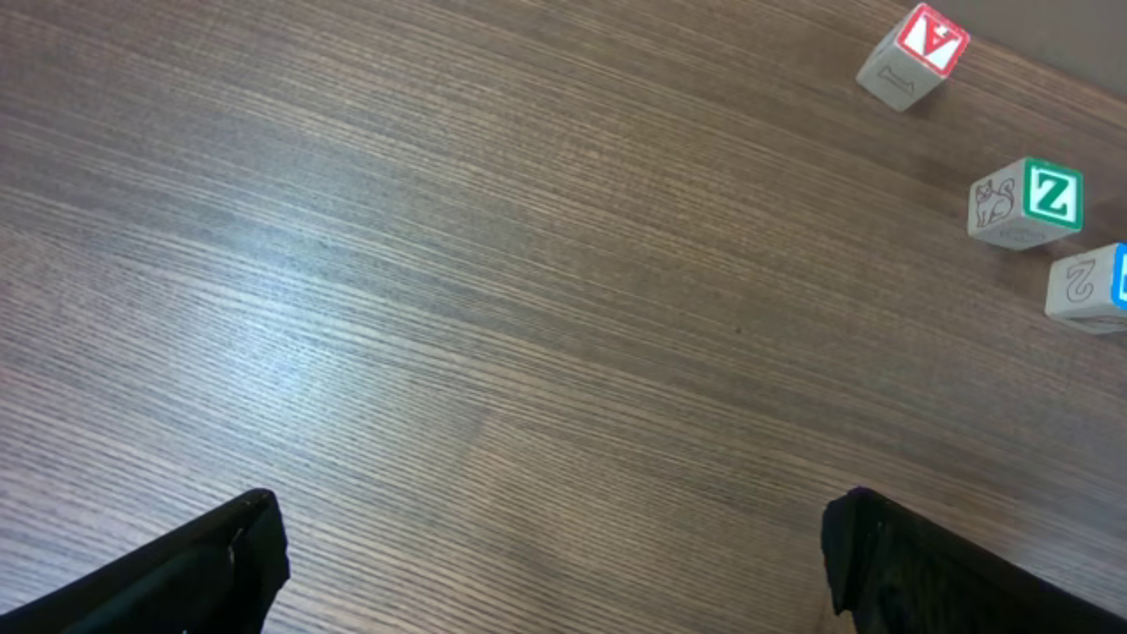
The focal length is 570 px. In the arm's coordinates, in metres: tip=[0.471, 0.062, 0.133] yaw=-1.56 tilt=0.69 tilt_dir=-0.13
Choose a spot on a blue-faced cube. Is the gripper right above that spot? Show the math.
Blue-faced cube: at (1085, 300)
Where the gripper would land: (521, 477)
Error right in the image: about 0.255 m
Error up in the image: about 0.079 m
Image right, in the arm's axes = (cos(yaw), sin(yaw)) = (cos(-1.56), sin(-1.56)) = (0.011, -1.000)
Image up, in the arm's axes = (-sin(yaw), cos(yaw)) = (1.000, 0.011)
Move = error right * image right + error up * image up = 0.255 * (0.011, -1.000) + 0.079 * (1.000, 0.011) = (0.082, -0.254) m
New position = tip + move = (0.471, 0.062) + (0.082, -0.254) = (0.553, -0.192) m
Length of the move = sqrt(0.082^2 + (-0.254)^2) = 0.267 m
Lined up (within 0.02 m)? 0.267 >= 0.02, so no
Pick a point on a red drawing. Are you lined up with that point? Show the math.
Red drawing: at (934, 37)
Where the gripper would land: (521, 477)
Error right in the image: about 0.186 m
Error up in the image: about 0.200 m
Image right, in the arm's axes = (cos(yaw), sin(yaw)) = (cos(-1.56), sin(-1.56)) = (0.011, -1.000)
Image up, in the arm's axes = (-sin(yaw), cos(yaw)) = (1.000, 0.011)
Move = error right * image right + error up * image up = 0.186 * (0.011, -1.000) + 0.200 * (1.000, 0.011) = (0.202, -0.184) m
New position = tip + move = (0.471, 0.062) + (0.202, -0.184) = (0.673, -0.122) m
Length of the move = sqrt(0.202^2 + (-0.184)^2) = 0.273 m
Lined up (within 0.02 m)? 0.273 >= 0.02, so no
